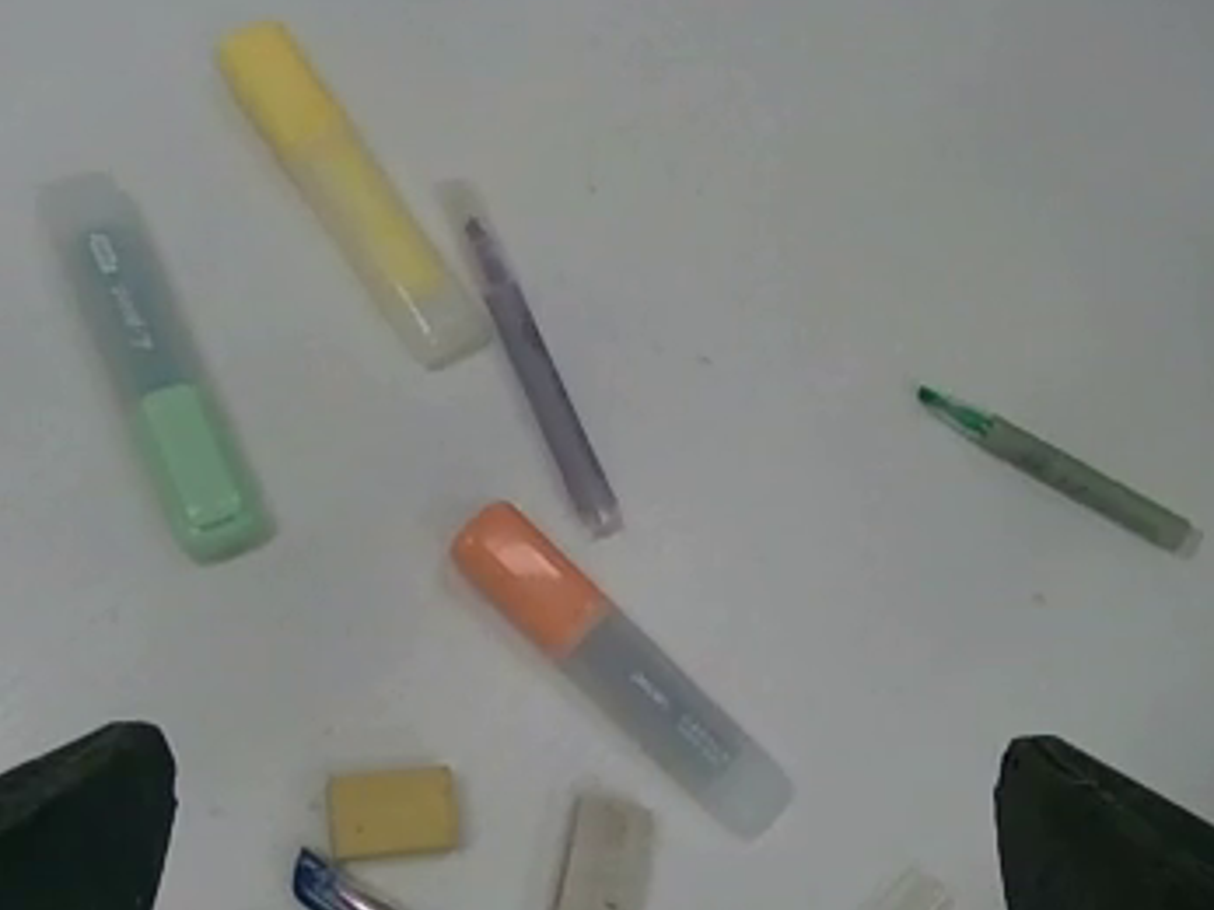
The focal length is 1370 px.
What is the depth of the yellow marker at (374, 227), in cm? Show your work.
Physical size ≈ 11.7 cm
Edges: (239, 34), (463, 355)
Size in the image = √((463 − 239)² + (355 − 34)²) = 391 px
Distance from the camera = focal length × physical size ÷ size in the image = 1370 × 11.7 ÷ 391 = 41.0 cm
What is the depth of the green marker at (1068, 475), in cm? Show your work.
Physical size ≈ 10.8 cm
Edges: (917, 392), (1195, 546)
Size in the image = √((1195 − 917)² + (546 − 392)²) = 318 px
Distance from the camera = focal length × physical size ÷ size in the image = 1370 × 10.8 ÷ 318 = 46.5 cm
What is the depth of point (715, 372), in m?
0.433
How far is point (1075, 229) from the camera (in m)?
0.485
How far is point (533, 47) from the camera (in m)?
0.452
